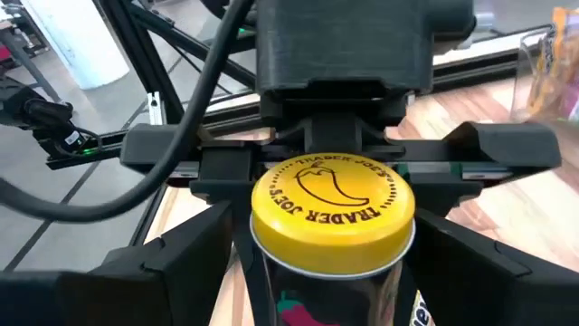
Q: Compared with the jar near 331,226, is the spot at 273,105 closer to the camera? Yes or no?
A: no
